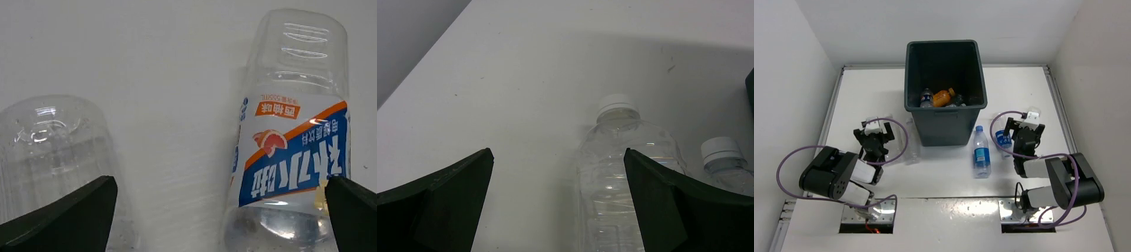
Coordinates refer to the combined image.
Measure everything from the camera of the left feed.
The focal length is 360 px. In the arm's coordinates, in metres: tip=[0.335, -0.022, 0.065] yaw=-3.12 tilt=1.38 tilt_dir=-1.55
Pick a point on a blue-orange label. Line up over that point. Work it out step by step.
Blue-orange label: pixel (288, 174)
Going straight down, the gripper lands at: (220, 210)
Error right in the picture ≈ 0.033 m
Error up in the picture ≈ 0.012 m
Picture right, in the arm's axes = (cos(yaw), sin(yaw)) = (cos(-3.12), sin(-3.12)) = (-1.000, -0.022)
Picture up, in the arm's axes = (-sin(yaw), cos(yaw)) = (0.022, -1.000)
Move = error right * picture right + error up * picture up = 0.033 * (-1.000, -0.022) + 0.012 * (0.022, -1.000) = (-0.033, -0.013) m
Goal = tip + move = (0.335, -0.022) + (-0.033, -0.013) = (0.302, -0.035) m
Distance to move = sqrt((-0.033)^2 + (-0.013)^2) = 0.035 m
Lined up to begin with (within 0.02 m)? 0.035 >= 0.02, so no
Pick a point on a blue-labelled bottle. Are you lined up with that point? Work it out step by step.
Blue-labelled bottle: pixel (54, 156)
Going straight down, the gripper lands at: (220, 210)
Error right in the picture ≈ -0.111 m
Error up in the picture ≈ 0.049 m
Picture right, in the arm's axes = (cos(yaw), sin(yaw)) = (cos(-3.12), sin(-3.12)) = (-1.000, -0.022)
Picture up, in the arm's axes = (-sin(yaw), cos(yaw)) = (0.022, -1.000)
Move = error right * picture right + error up * picture up = -0.111 * (-1.000, -0.022) + 0.049 * (0.022, -1.000) = (0.112, -0.047) m
Goal = tip + move = (0.335, -0.022) + (0.112, -0.047) = (0.447, -0.069) m
Distance to move = sqrt(0.112^2 + (-0.047)^2) = 0.121 m
Lined up (within 0.02 m)? 0.121 >= 0.02, so no
